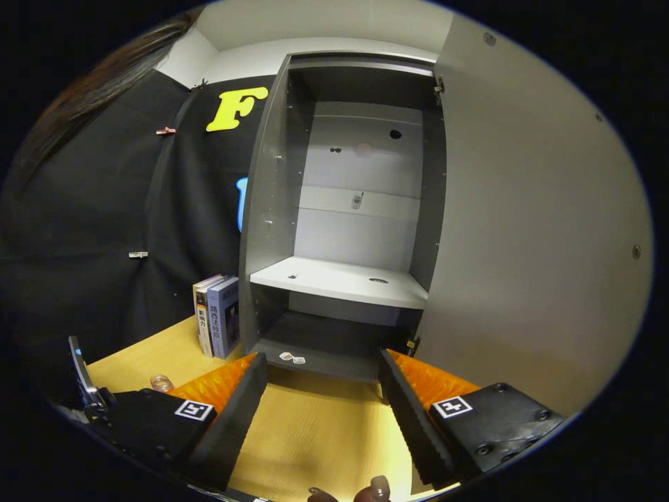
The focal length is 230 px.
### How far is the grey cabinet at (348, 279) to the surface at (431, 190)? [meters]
0.306 meters

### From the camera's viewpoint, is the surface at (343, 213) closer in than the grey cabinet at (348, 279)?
No

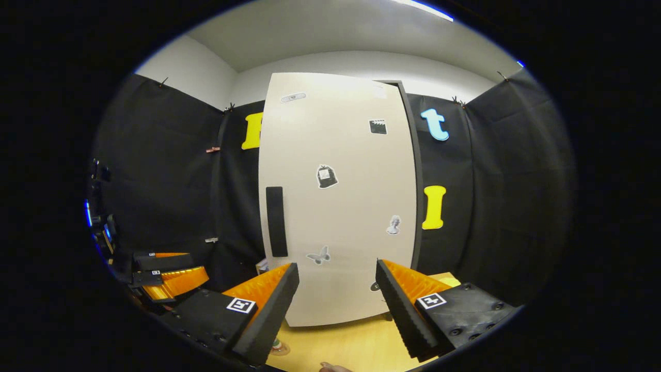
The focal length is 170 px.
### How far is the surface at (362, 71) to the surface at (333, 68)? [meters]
0.232 meters

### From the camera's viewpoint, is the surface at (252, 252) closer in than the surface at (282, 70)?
Yes

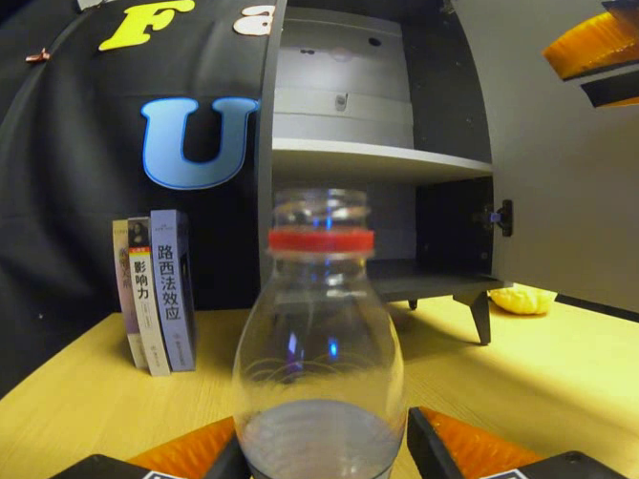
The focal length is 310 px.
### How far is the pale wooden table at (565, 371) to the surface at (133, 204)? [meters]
0.996 meters

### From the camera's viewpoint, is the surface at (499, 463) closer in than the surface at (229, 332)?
Yes

